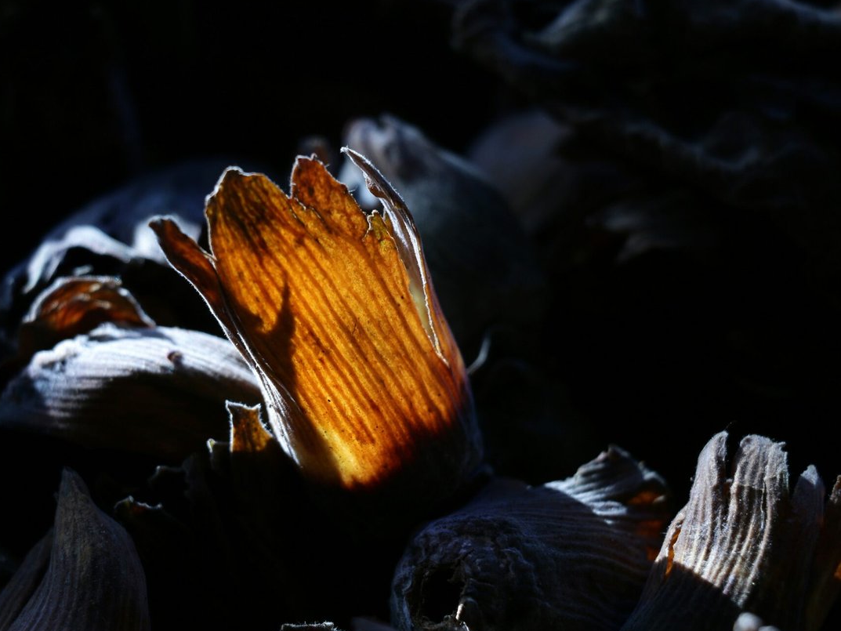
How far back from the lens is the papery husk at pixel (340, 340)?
It's about 13.5 centimetres away.

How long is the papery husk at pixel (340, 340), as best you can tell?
Best guess, 3.4 centimetres.

